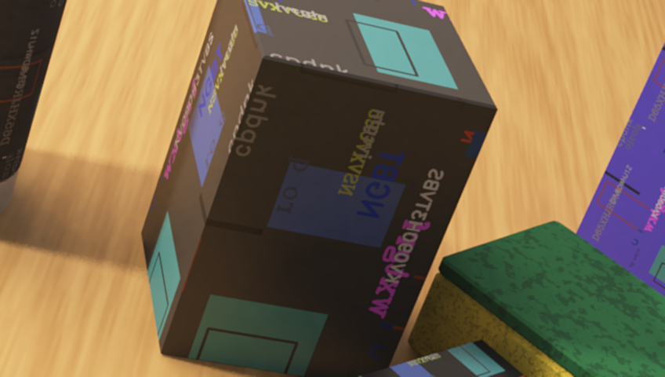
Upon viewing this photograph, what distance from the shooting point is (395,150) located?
0.535 meters

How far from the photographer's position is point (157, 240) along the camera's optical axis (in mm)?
593

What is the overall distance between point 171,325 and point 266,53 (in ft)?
0.323

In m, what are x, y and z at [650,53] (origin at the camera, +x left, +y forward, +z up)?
(-0.172, 0.947, 0.073)

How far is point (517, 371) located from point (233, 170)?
0.119 m

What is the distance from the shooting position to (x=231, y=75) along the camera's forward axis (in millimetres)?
539

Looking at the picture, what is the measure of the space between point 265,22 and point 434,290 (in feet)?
0.403

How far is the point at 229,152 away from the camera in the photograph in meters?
0.525

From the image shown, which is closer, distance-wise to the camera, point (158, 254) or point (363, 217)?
point (363, 217)

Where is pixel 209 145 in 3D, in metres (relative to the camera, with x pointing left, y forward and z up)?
(0.038, 0.549, 0.013)

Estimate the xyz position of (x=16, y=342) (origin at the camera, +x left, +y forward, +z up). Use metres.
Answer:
(0.098, 0.542, -0.047)

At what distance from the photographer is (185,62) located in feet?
2.459

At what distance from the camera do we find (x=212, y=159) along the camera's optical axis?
0.543 m

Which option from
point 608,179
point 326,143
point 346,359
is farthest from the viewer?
point 608,179

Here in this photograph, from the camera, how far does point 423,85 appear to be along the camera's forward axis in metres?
0.529

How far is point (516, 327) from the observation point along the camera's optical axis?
22.83 inches

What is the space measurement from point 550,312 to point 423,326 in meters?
0.046

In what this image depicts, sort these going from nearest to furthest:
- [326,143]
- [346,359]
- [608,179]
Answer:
1. [326,143]
2. [346,359]
3. [608,179]

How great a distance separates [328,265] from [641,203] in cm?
17.8

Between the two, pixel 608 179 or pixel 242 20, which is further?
pixel 608 179

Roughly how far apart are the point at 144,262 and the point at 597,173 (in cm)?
26.4

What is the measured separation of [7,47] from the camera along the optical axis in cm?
55.4

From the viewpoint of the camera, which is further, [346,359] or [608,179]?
[608,179]
